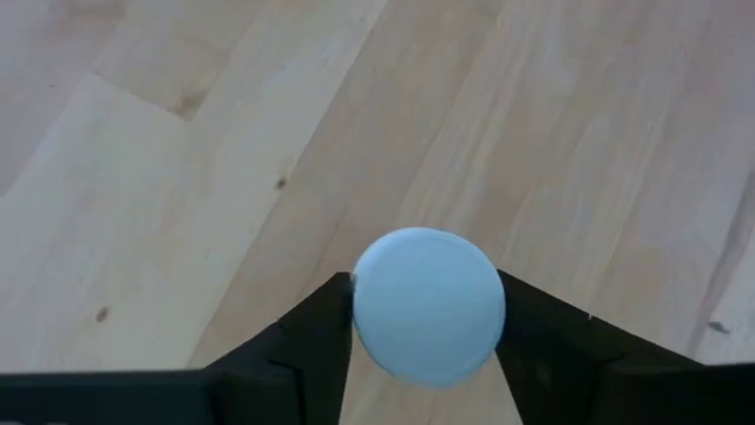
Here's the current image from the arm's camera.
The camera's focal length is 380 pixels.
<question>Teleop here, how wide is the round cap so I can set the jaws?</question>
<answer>The width across the round cap works out to 35 mm.</answer>
